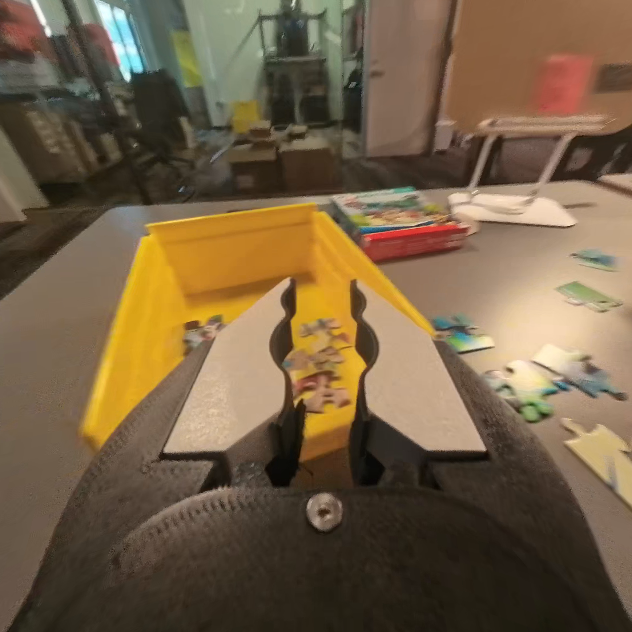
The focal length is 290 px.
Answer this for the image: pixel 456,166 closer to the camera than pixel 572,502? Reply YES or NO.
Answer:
NO
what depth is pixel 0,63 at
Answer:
2.40 m
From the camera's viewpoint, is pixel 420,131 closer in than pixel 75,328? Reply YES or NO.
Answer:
NO
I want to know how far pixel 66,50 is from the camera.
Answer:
3.10 m
